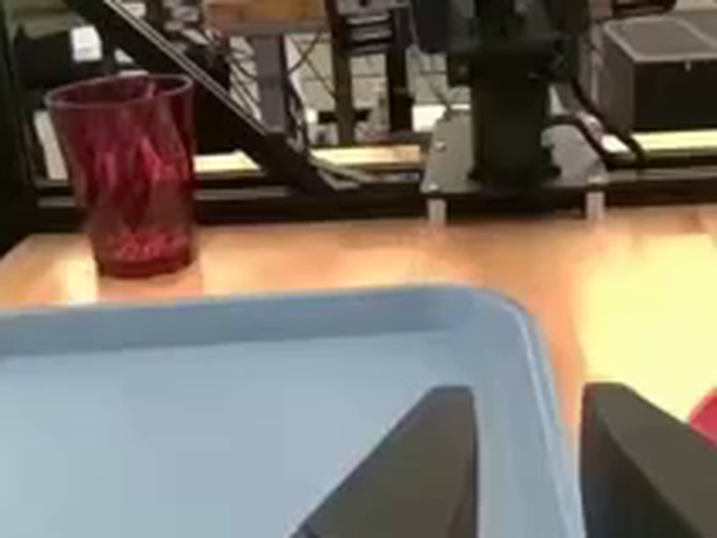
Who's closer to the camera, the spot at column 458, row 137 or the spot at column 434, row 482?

The spot at column 434, row 482

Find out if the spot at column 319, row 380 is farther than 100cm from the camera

No

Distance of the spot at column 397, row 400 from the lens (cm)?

Around 52cm

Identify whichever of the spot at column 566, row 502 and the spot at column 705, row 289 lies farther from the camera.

The spot at column 705, row 289

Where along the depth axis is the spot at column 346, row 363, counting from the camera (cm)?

Around 56cm

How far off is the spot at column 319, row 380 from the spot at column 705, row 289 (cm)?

Around 23cm

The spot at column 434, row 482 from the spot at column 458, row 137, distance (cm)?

Around 78cm

